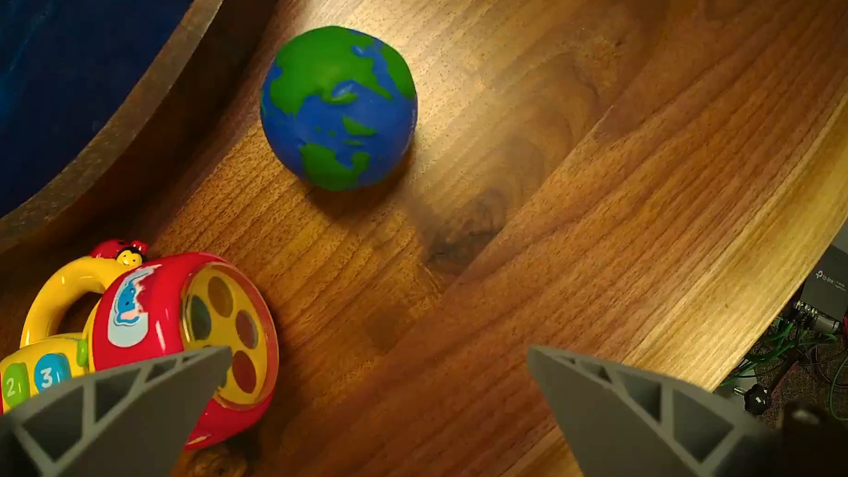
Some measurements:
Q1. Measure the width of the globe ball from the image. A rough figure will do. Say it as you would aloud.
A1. Six centimetres.

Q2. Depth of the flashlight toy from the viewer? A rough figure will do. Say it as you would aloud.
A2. Fifteen centimetres.

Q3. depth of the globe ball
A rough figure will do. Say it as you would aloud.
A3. Sixteen centimetres.

